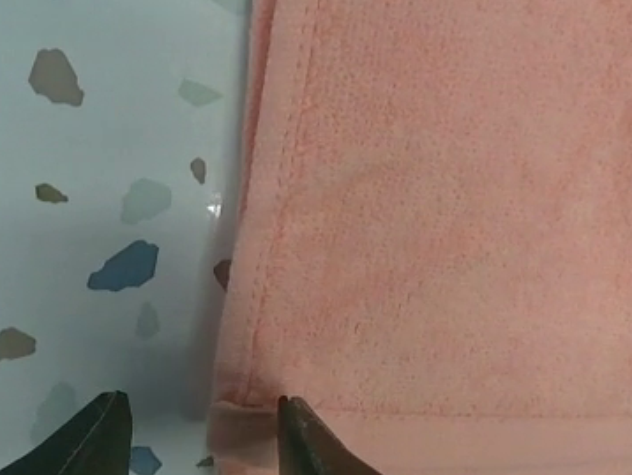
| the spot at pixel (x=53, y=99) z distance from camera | 125mm |
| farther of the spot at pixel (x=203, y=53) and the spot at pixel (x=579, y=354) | the spot at pixel (x=579, y=354) |
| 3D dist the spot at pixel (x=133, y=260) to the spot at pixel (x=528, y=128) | 91mm |
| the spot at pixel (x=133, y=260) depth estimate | 140mm |
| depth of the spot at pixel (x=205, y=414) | 157mm |
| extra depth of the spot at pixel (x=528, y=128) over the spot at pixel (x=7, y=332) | 24mm |
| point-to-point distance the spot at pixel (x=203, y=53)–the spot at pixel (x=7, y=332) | 69mm |
